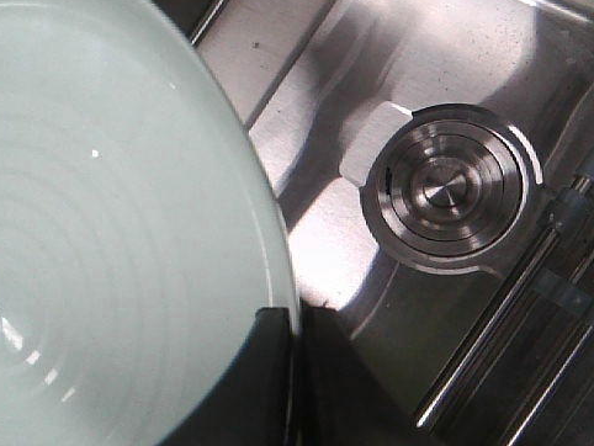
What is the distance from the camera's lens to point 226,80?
0.552 meters

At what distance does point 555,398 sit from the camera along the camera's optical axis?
0.413 m

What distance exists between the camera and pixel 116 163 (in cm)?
15.2

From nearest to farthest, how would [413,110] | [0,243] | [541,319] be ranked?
[0,243], [541,319], [413,110]

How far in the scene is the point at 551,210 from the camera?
0.268 metres

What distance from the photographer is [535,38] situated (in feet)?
1.522

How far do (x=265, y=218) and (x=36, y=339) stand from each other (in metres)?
0.082

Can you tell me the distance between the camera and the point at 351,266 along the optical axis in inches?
18.94

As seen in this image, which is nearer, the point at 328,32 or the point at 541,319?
the point at 541,319

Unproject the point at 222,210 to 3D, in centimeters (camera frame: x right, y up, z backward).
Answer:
(-1.6, 0.3, -13.4)

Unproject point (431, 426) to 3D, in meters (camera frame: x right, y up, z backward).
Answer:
(0.094, -0.141, -0.430)

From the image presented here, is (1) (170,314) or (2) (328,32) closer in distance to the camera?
(1) (170,314)

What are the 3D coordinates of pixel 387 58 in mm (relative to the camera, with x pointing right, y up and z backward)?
(76, 137, -504)

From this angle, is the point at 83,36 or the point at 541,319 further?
the point at 541,319

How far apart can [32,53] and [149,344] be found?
81 mm

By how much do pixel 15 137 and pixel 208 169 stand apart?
0.063 metres

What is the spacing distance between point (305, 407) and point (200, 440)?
30 millimetres

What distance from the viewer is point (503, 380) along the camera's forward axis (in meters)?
0.429

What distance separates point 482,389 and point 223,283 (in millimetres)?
345

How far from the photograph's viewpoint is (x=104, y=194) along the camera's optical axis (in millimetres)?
154

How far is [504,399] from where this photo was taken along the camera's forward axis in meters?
0.426

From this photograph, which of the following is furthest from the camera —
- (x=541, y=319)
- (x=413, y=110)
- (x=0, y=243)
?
(x=413, y=110)

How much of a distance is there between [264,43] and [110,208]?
42.5 centimetres
